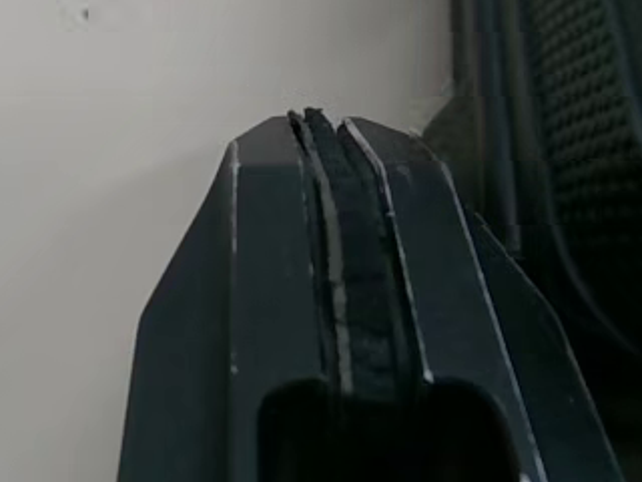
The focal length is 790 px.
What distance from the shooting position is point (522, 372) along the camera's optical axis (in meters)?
0.059

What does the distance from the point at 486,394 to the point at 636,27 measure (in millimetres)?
35

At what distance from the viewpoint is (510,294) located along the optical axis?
0.063 metres

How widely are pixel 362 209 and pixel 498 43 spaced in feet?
0.118

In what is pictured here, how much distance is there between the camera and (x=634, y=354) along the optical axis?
0.071m

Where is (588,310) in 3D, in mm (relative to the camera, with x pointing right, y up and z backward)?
(24, -6, -72)

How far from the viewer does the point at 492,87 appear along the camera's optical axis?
0.088 metres

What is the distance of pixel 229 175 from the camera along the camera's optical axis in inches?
2.73

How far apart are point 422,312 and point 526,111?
32 mm

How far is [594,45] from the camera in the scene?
0.240 feet

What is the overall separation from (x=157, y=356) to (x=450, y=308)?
22mm

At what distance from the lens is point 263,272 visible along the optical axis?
6.1 cm

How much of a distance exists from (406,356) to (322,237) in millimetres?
12

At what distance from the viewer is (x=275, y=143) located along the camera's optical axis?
0.245 feet

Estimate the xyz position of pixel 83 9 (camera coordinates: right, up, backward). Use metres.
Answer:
(-0.037, 0.036, -0.117)

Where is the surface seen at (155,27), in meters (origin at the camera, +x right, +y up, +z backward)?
(-0.025, 0.032, -0.116)

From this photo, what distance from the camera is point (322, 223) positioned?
0.216ft
